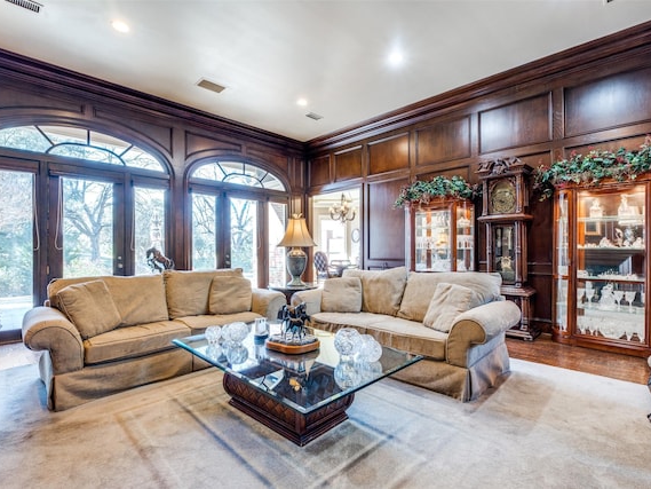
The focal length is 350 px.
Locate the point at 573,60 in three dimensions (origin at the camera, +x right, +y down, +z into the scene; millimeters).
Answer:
(2786, -2064, 3741)

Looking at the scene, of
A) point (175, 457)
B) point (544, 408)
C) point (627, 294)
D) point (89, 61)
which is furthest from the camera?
point (89, 61)

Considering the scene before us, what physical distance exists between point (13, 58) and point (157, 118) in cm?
156

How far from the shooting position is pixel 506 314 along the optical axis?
105 inches

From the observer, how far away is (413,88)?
181 inches

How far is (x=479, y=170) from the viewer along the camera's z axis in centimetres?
439

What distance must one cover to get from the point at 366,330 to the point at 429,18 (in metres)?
2.92

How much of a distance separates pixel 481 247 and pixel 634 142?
196 cm

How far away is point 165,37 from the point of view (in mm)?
3563

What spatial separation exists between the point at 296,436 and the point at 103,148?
4.69 metres

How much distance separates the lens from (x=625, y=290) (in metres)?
3.45

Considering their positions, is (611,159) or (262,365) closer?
(262,365)

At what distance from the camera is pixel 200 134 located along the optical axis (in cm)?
565

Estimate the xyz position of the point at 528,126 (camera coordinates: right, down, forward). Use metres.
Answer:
(2.55, -1.48, 4.22)

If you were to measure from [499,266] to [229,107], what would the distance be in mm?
4479

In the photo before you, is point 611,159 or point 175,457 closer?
point 175,457

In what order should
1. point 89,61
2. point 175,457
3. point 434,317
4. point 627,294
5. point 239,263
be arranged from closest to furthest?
1. point 175,457
2. point 434,317
3. point 627,294
4. point 89,61
5. point 239,263

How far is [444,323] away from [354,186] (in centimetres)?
396

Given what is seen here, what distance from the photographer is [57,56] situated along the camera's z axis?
4.04 meters

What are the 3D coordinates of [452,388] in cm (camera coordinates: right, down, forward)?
(92, 105, 246)

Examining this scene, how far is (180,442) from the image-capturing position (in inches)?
79.4

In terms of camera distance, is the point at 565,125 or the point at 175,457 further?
the point at 565,125

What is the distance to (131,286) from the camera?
132 inches
